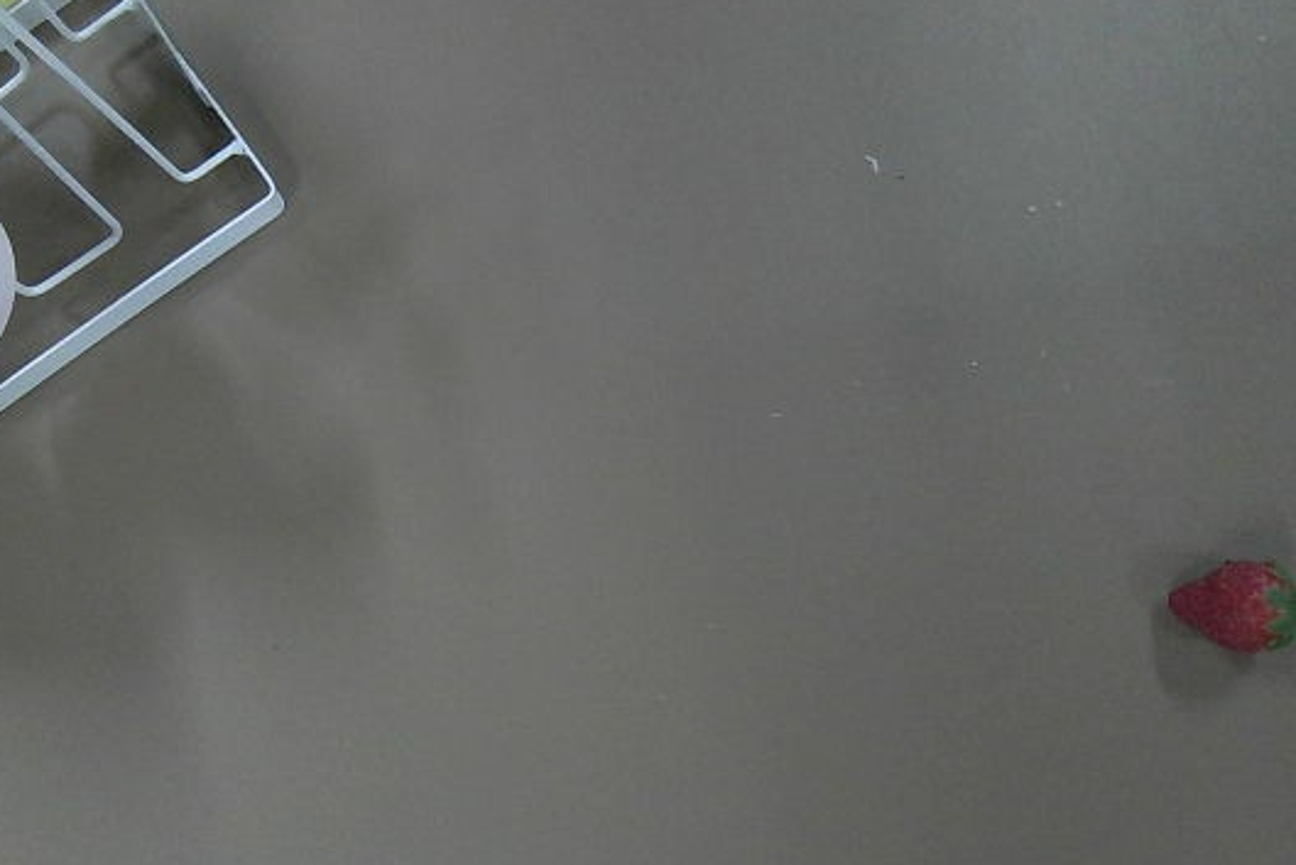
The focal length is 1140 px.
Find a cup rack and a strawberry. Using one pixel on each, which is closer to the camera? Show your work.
Cup rack: pixel (25, 207), depth: about 44.8 cm
Strawberry: pixel (1238, 606), depth: about 36.9 cm
Comparison: 36.9 < 44.8
Answer: strawberry
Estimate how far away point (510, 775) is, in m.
0.399
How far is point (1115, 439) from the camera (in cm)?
40.6
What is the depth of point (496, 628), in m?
0.408
